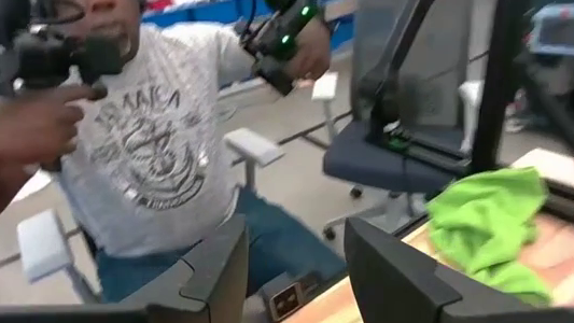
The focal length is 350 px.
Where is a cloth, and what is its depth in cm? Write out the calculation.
Location: (484, 211)
Edge pixels: (431, 240), (535, 236)
Size in pixels = √((535 - 431)² + (240 - 236)²) = 104 px
Actual size ≈ 14.6 cm
Depth = focal length × actual size / size in pixels = 350 × 14.6 / 104 = 49.1 cm
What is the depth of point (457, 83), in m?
1.506
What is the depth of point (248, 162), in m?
1.099
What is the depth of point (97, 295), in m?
0.987
